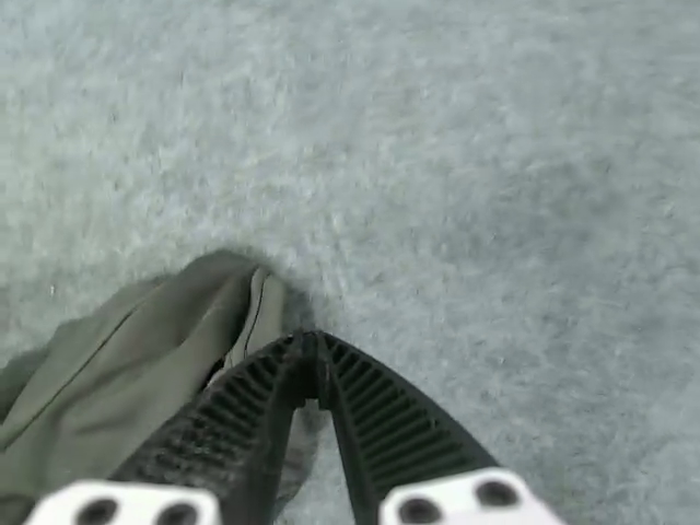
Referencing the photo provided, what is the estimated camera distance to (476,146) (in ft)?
0.922

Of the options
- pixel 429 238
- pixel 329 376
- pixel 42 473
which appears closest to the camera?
pixel 329 376

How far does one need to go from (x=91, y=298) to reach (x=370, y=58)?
20.9 centimetres

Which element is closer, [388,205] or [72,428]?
[72,428]

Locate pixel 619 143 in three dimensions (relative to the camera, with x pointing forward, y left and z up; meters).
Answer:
(0.278, -0.154, 0.062)

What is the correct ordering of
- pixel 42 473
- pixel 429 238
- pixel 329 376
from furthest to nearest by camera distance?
pixel 429 238, pixel 42 473, pixel 329 376

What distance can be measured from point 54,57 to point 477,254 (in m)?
0.278

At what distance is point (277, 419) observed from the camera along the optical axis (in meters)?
0.103

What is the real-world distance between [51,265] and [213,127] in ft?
0.395

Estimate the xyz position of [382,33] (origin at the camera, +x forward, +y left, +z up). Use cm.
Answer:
(29.3, -2.3, 13.0)

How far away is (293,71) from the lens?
29.2 cm

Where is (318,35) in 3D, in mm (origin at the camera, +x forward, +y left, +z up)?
(294, 15, 130)

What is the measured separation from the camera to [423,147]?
0.927 ft

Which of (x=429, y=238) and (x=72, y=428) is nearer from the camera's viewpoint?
(x=72, y=428)

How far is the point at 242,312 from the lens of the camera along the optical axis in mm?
238

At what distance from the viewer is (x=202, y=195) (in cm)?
28.4

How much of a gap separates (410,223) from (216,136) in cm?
12.4

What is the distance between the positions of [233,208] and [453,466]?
0.732ft

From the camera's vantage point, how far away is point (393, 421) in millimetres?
96

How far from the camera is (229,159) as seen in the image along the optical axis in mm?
287

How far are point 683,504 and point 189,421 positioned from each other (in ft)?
0.898

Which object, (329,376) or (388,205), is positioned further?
(388,205)

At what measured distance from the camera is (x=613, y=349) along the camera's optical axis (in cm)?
26.3
